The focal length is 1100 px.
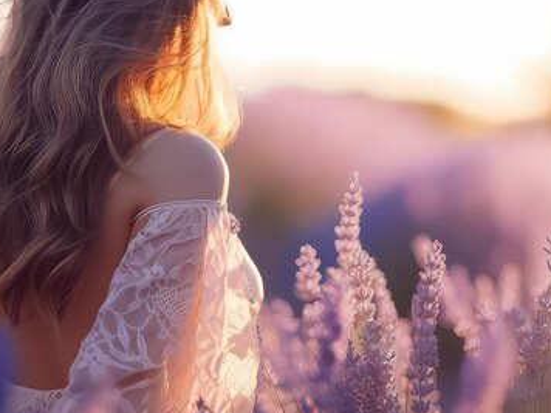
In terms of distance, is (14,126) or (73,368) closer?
(73,368)

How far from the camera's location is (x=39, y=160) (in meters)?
1.83

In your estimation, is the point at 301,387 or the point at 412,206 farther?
the point at 412,206

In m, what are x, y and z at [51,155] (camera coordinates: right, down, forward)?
(-0.36, -0.08, 1.81)

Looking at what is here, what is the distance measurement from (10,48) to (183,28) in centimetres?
33

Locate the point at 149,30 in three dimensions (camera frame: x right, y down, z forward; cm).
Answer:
(-22, -31, 193)

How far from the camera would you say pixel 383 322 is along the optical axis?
152 cm

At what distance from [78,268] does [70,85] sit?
0.31 meters

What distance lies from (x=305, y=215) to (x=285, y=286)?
0.43m

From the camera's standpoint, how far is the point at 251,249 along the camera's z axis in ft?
12.3

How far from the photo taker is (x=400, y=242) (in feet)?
12.2

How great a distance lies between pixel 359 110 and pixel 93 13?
3137 millimetres

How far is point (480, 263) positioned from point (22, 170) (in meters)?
1.95

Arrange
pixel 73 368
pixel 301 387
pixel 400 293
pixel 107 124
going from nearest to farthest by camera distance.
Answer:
1. pixel 301 387
2. pixel 73 368
3. pixel 107 124
4. pixel 400 293

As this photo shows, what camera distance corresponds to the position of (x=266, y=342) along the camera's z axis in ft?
5.02

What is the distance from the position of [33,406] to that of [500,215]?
204cm

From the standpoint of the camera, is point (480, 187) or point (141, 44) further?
point (480, 187)

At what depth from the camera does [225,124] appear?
2267 mm

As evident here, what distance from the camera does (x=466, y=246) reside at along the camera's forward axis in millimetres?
3610

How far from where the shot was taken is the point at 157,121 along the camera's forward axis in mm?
1840

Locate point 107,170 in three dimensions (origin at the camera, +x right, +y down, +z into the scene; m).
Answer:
(-0.27, -0.06, 1.78)

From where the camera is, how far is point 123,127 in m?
1.81

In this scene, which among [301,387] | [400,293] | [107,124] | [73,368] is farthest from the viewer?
[400,293]
